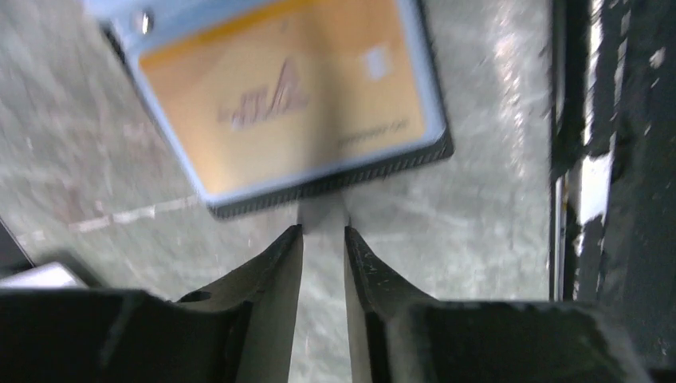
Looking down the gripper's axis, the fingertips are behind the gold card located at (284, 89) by 2 cm.
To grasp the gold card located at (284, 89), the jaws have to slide left.
